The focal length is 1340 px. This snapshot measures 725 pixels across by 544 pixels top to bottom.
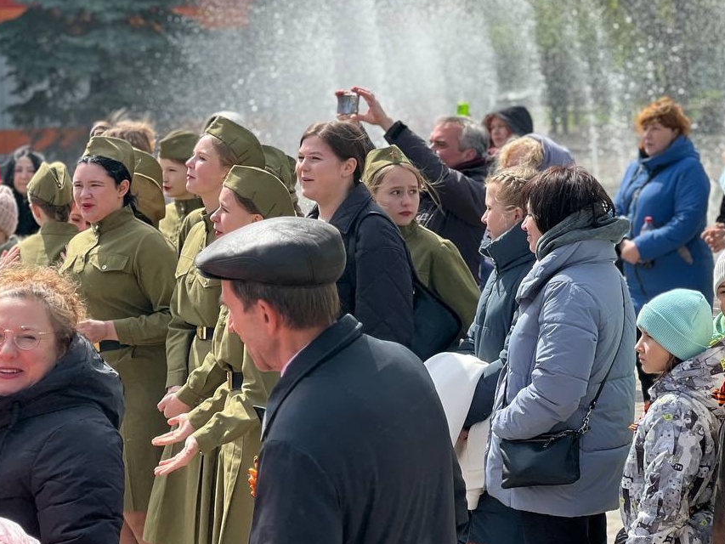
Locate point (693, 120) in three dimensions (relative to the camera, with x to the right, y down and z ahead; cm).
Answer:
(642, -294, 2605)

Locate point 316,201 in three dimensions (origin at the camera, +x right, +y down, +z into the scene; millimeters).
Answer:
(-182, -277, 5284)

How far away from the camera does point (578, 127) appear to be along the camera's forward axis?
97.5ft

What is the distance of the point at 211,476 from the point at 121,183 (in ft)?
4.58

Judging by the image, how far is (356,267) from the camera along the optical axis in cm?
499

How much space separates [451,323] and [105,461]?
2439 mm

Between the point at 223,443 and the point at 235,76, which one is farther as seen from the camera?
the point at 235,76

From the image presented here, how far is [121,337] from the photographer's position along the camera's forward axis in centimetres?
567

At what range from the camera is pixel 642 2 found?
3112 cm

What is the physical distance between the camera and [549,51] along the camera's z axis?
31.5m

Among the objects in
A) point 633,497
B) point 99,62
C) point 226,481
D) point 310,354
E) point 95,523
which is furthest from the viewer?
point 99,62

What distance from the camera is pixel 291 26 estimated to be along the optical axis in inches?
1178

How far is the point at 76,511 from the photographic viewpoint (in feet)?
10.4

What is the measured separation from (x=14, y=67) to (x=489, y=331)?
80.9 feet

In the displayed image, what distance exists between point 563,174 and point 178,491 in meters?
2.15

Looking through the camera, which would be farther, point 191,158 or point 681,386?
point 191,158

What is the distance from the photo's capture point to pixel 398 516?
8.24ft

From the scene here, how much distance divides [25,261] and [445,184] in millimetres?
2071

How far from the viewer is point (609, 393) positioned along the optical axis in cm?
458

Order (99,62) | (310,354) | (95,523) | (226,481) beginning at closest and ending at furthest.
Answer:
(310,354) < (95,523) < (226,481) < (99,62)

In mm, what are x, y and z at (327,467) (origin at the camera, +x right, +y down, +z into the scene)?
(-63, 354, 2420)

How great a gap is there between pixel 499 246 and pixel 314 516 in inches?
107
